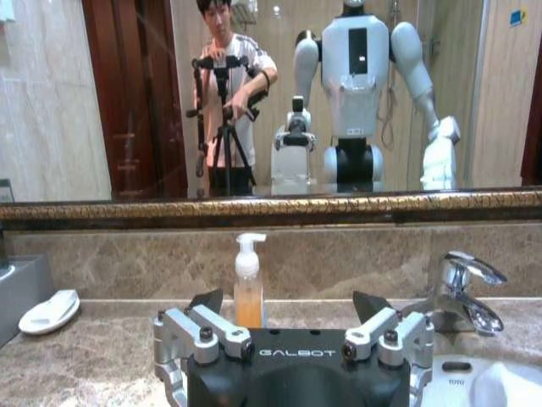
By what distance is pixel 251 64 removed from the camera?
1.569 meters

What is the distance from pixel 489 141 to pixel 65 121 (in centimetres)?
246.0

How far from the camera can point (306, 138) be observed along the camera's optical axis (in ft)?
2.933

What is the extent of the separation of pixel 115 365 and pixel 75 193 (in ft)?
2.521

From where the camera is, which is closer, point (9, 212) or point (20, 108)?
point (9, 212)

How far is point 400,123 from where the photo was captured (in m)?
2.745

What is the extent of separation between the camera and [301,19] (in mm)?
2780

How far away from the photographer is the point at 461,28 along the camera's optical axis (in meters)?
2.223

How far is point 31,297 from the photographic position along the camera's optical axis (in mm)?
586

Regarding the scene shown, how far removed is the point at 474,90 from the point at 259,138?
179.0 cm

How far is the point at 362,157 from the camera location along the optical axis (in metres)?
1.209

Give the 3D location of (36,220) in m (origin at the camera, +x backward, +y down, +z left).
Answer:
(-0.609, 0.027, 0.534)

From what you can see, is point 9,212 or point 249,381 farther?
point 9,212

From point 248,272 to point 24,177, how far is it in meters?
0.840

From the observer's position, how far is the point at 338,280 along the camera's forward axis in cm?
58.1

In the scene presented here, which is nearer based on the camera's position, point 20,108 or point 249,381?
point 249,381

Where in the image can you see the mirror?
[127, 94]

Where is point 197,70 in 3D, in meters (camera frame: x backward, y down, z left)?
(-1.550, -0.570, 0.439)
